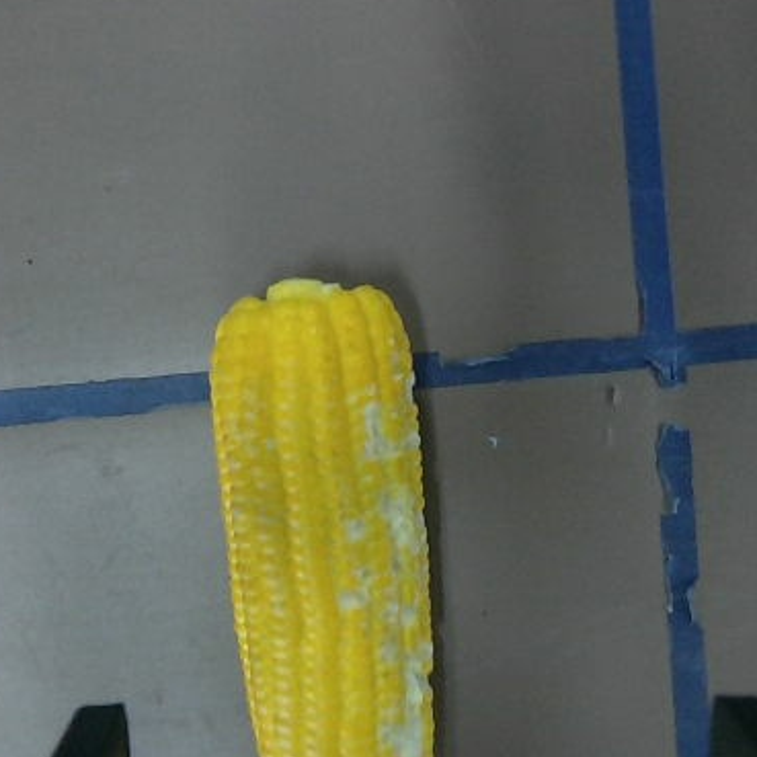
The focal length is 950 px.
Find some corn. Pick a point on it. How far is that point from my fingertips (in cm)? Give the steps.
Where the fingertips would meet: pixel (411, 724), depth ≈ 16.0 cm
Corn: pixel (312, 378), depth ≈ 22.1 cm
Ahead = object depth - fingertip depth = 22.1 - 16.0 = 6.1 cm
Right of the fingertips ≈ -1.8 cm
Down from the fingertips ≈ -5.9 cm
Total distance = √(ahead² + right² + down²) = √(6.1² + (-1.8)² + (-5.9)²) = 8.7 cm
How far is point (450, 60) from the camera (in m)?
0.26
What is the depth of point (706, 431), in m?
0.27
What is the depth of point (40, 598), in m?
0.27
